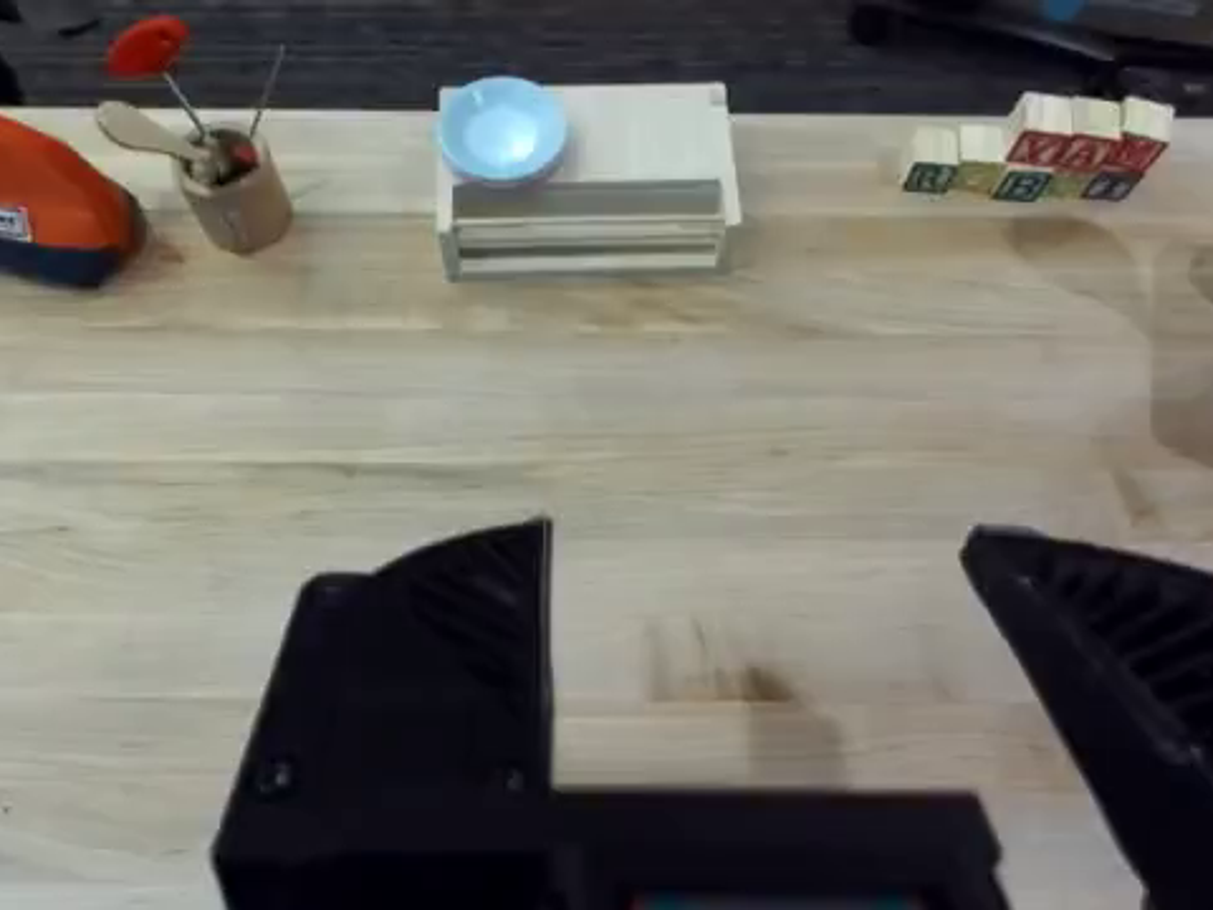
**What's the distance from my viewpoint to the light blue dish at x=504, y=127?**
57.0 centimetres from the camera.

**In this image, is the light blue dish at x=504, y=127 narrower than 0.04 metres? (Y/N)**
N

